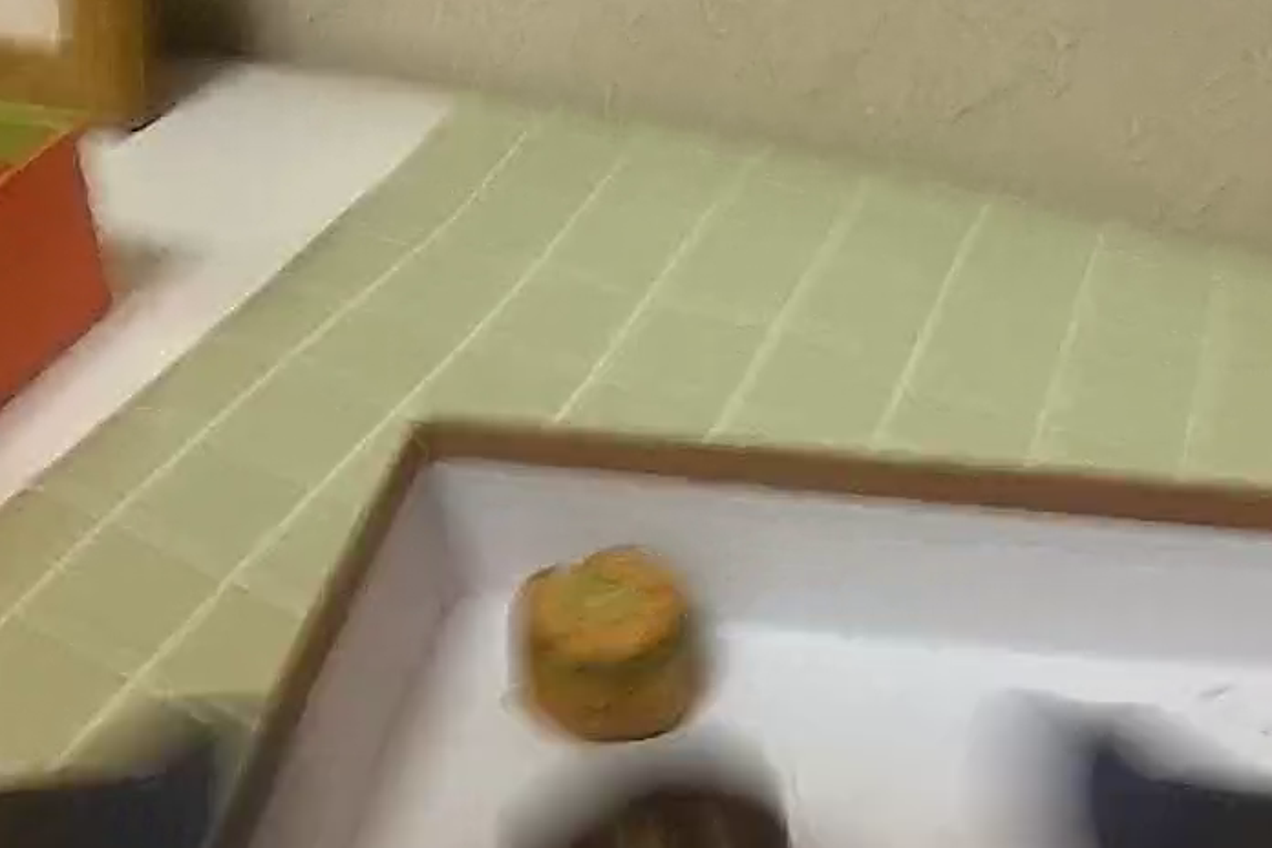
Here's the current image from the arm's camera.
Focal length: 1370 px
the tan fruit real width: 3.3cm
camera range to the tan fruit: 24.5cm
